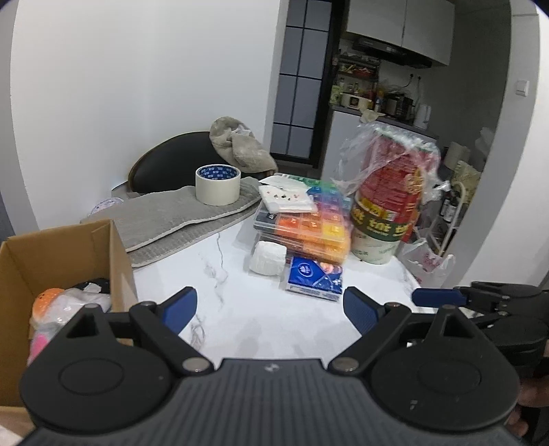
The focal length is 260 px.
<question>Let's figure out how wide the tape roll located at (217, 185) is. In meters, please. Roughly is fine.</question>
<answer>Looks like 0.08 m.</answer>
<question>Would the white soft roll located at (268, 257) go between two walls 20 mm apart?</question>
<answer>No</answer>
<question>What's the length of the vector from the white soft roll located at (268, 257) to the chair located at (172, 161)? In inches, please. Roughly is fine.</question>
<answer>I'd say 26 in.</answer>
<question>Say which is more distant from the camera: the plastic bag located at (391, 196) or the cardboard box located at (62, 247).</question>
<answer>the plastic bag</answer>
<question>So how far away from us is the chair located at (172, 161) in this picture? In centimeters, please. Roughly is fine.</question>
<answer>That's 83 cm.</answer>
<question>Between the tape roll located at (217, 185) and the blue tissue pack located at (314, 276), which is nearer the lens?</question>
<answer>The blue tissue pack, by the look of it.</answer>
